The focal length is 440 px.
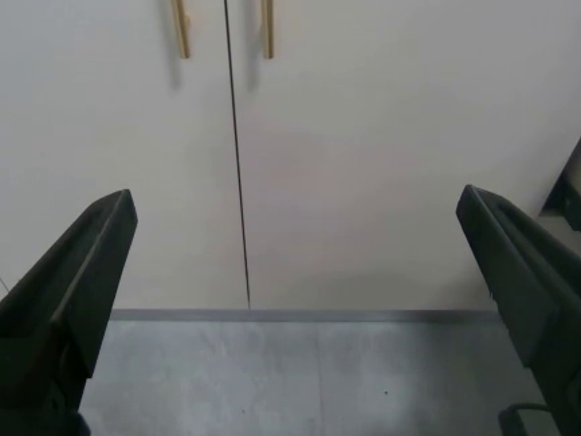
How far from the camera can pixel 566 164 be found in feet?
1.879

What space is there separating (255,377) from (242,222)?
0.309 m

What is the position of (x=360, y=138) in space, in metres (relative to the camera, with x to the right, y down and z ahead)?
(0.078, -0.090, 0.503)

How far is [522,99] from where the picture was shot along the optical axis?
1.568 feet

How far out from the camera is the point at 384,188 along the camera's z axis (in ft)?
1.818

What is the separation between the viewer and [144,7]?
39.5cm

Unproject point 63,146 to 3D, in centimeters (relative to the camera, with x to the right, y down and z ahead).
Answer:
(-26.5, -8.3, 49.5)

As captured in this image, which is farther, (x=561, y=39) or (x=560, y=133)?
(x=560, y=133)

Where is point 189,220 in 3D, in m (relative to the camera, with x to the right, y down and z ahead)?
(-0.135, 0.003, 0.579)

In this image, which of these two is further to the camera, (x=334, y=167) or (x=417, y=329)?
(x=417, y=329)

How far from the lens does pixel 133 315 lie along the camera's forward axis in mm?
808

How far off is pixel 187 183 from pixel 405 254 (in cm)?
32.5

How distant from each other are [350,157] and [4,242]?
0.498 m

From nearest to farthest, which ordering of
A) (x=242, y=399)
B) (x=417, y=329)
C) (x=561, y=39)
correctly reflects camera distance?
(x=561, y=39), (x=242, y=399), (x=417, y=329)

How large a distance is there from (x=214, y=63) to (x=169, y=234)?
25.6cm

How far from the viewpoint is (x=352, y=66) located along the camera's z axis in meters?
0.443

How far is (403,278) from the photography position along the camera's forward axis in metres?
0.678

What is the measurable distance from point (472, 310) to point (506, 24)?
525mm

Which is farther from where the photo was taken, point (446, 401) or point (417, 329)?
point (417, 329)

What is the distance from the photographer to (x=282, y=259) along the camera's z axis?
638 millimetres

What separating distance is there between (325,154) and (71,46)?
28.9cm

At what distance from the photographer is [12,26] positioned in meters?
0.401

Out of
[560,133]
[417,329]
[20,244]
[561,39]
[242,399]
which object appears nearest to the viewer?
[561,39]
